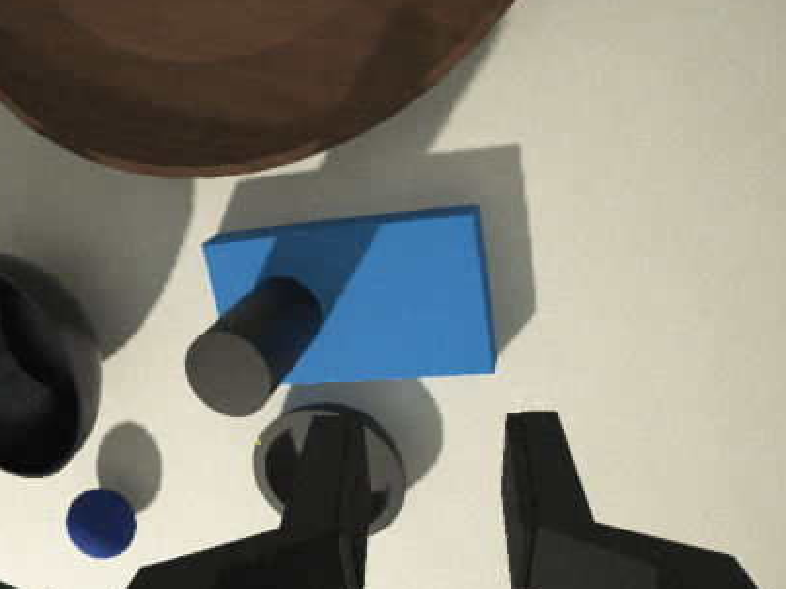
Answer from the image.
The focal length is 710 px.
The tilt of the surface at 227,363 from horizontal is 0 deg.
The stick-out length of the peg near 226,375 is 4 cm.
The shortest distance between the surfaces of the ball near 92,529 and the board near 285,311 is 8 cm.
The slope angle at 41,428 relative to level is 58 deg.
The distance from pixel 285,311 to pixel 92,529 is 13 cm.
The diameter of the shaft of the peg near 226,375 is 2 cm.
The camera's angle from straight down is 24 deg.
